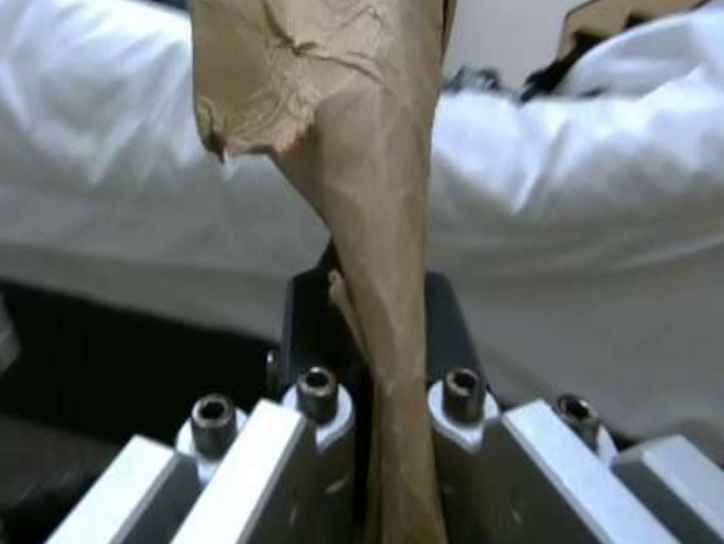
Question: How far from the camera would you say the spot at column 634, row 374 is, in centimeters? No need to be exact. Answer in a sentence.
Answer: The distance between the lens and the spot at column 634, row 374 is 54 centimeters.

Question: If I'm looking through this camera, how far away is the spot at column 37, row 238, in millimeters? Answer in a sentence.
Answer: The range from the camera to the spot at column 37, row 238 is 460 millimeters.

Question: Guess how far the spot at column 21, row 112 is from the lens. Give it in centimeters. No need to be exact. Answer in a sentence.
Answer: The distance from the camera to the spot at column 21, row 112 is 44 centimeters.

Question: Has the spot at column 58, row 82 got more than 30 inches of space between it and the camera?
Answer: Nope

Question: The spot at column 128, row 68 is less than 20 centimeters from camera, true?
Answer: Nope

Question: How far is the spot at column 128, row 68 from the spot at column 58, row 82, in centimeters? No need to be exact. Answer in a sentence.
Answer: The 3D distance between the spot at column 128, row 68 and the spot at column 58, row 82 comes to 6 centimeters.

